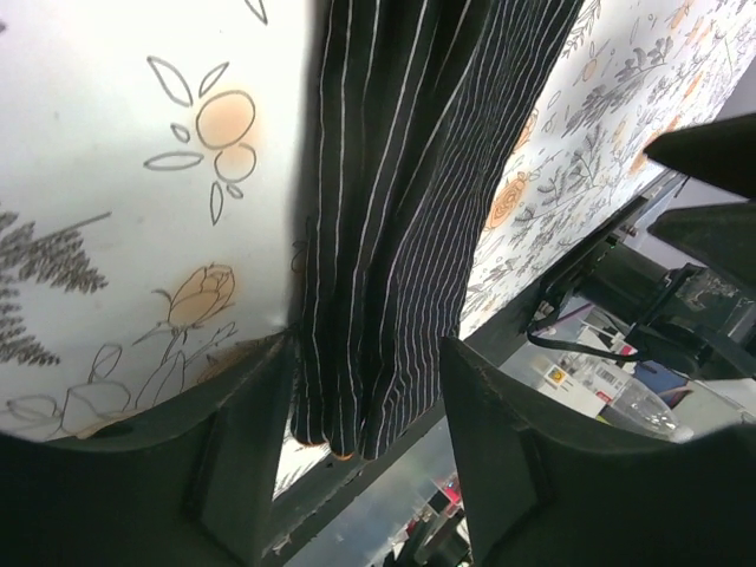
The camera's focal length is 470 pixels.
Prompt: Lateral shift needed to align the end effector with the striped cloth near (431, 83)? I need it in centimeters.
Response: right 1.6 cm

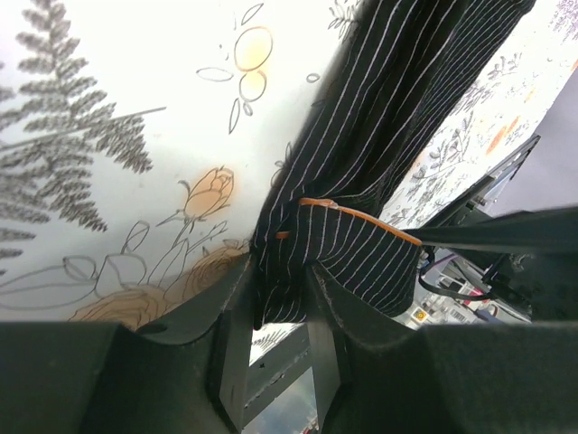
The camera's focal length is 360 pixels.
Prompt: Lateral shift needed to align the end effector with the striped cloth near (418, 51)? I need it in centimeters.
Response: right 5.0 cm

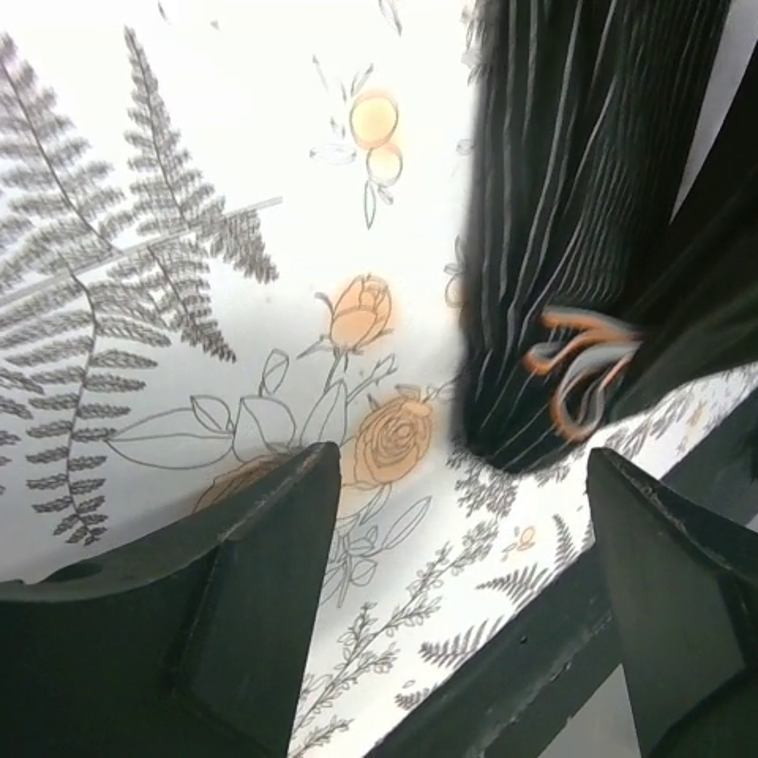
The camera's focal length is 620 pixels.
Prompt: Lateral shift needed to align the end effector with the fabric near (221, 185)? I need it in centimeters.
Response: left 4.6 cm

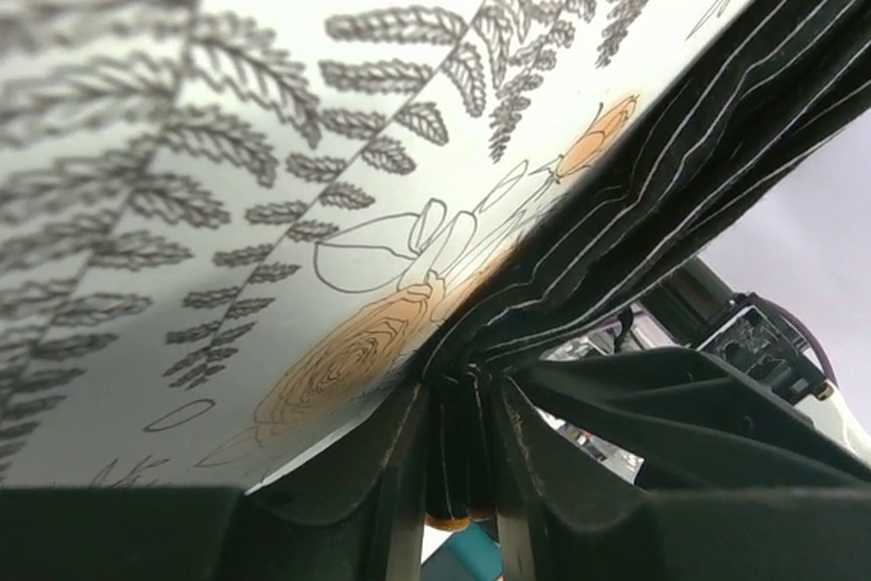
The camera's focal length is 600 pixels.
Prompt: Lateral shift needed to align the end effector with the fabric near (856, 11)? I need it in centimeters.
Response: right 7.2 cm

